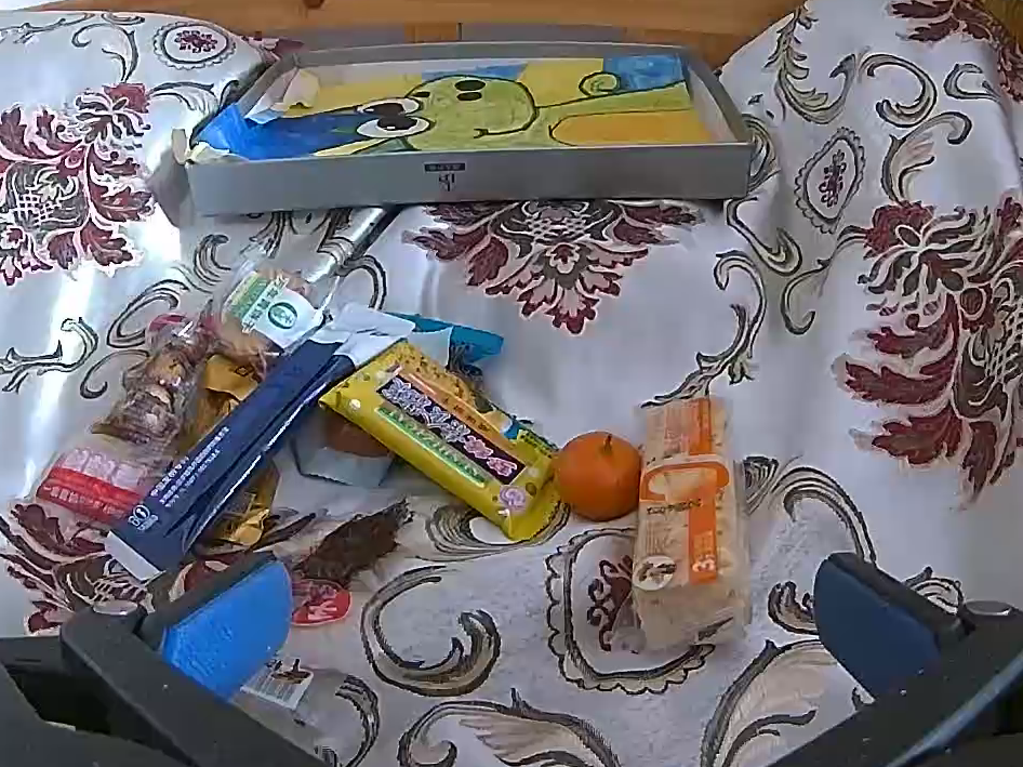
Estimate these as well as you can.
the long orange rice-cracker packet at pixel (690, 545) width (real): 3.5 cm
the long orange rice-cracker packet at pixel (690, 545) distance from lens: 24.7 cm
